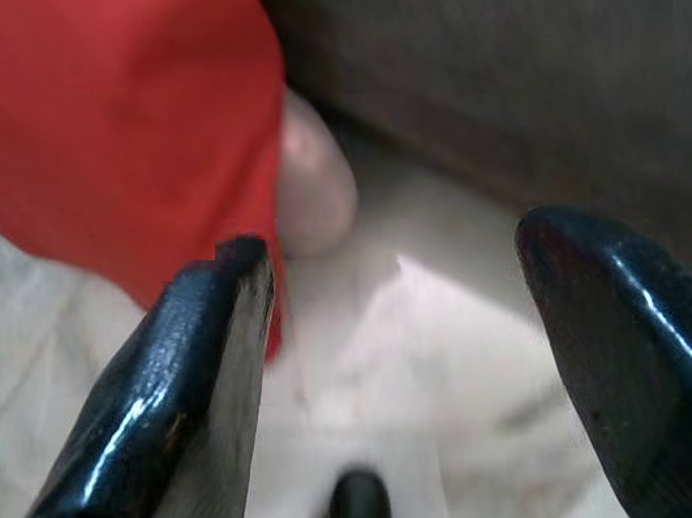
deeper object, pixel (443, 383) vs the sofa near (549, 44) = pixel (443, 383)
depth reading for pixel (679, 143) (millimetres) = 323
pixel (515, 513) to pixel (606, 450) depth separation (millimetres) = 556
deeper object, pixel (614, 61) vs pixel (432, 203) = pixel (432, 203)
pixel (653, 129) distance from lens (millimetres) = 323
